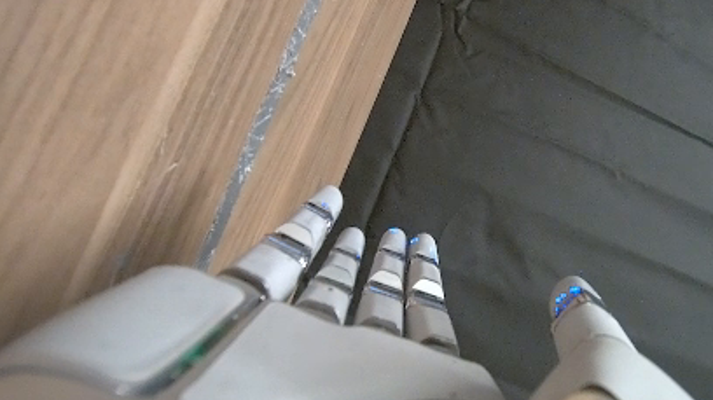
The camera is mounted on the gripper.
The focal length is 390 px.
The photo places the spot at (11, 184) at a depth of 13.5cm.
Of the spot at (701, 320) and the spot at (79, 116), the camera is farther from the spot at (701, 320).
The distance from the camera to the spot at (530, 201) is 47.4cm.
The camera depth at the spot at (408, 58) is 51.7cm.
